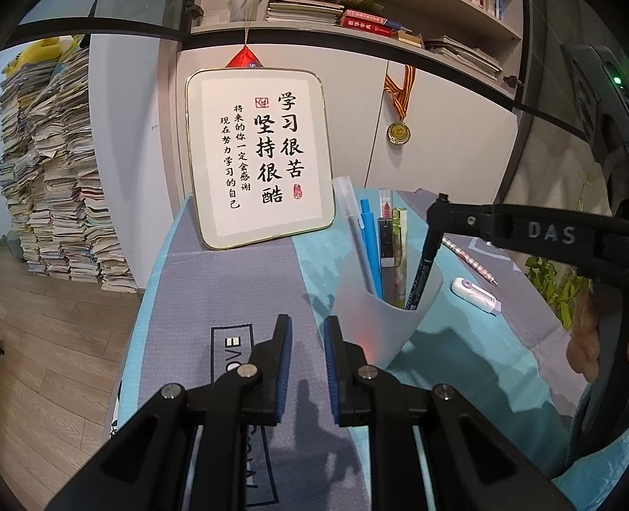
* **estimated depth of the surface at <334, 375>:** 7.8 centimetres
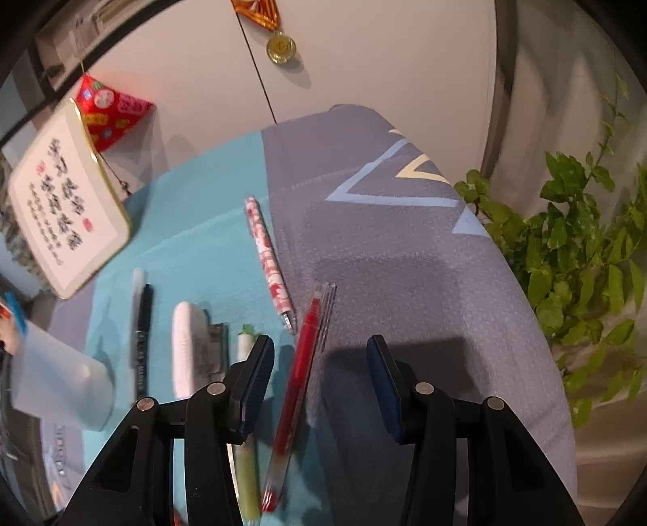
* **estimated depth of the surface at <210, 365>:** 13.8 centimetres
